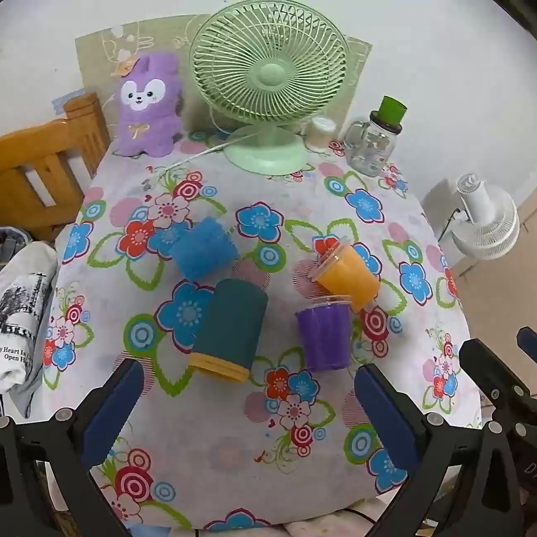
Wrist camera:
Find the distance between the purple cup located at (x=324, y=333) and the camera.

I'd estimate 26.4 cm.

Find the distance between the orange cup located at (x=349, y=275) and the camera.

I'd estimate 29.9 cm.

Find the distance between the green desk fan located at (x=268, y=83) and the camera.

I'd estimate 24.7 cm.

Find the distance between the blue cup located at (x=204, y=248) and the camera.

I'd estimate 29.8 cm.

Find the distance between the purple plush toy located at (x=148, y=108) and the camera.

I'd estimate 35.4 cm.

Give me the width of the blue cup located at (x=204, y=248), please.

I'd put it at 7.2 cm.

